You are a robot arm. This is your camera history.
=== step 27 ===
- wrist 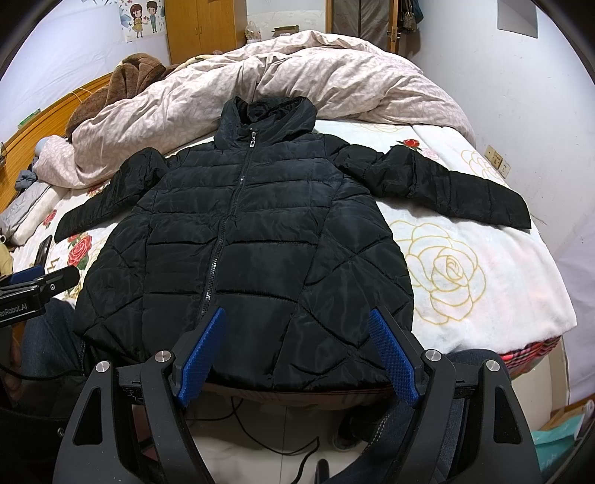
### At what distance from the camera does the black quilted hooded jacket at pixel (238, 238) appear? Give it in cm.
32 centimeters.

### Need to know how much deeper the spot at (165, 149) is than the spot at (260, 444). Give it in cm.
28 centimeters.

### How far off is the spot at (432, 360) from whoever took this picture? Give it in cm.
7 centimeters.

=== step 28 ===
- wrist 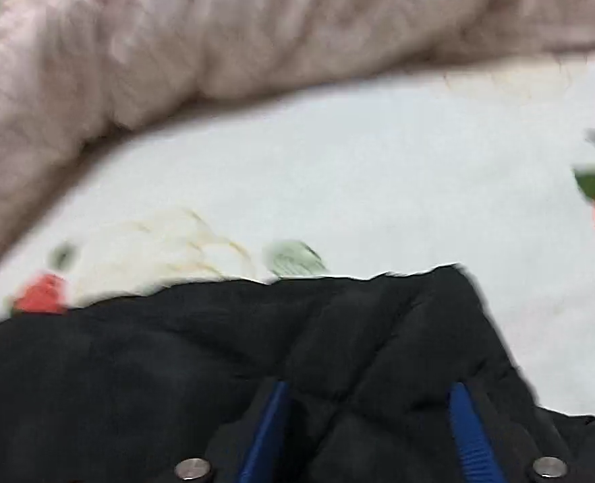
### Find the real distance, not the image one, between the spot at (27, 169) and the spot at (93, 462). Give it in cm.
41 centimeters.

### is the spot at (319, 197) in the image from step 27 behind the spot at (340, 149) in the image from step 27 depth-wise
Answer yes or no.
No.

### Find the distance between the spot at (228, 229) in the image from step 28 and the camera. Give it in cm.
31 centimeters.

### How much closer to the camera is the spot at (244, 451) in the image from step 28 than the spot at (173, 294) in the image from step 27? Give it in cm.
19 centimeters.

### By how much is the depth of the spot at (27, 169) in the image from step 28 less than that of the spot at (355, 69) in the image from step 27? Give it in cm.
15 centimeters.

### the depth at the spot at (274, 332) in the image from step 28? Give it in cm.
14 centimeters.

